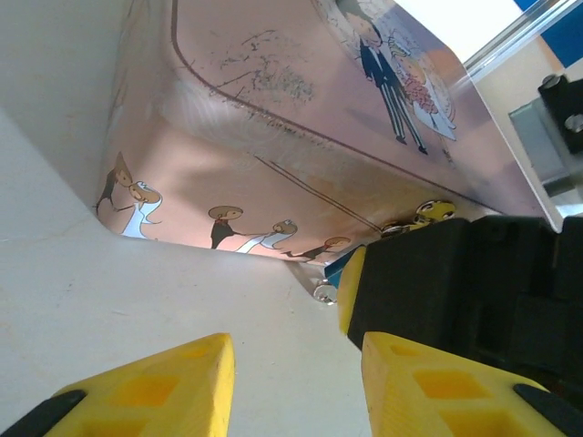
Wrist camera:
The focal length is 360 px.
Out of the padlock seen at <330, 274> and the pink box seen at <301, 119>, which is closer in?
I'd say the pink box.

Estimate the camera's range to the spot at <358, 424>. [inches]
Maybe 6.7 in.

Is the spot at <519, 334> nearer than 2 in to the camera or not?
No.

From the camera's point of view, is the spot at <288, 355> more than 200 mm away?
No.

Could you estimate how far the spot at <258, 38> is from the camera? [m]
About 0.119 m from the camera.

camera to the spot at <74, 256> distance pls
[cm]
That's 13.1 cm.

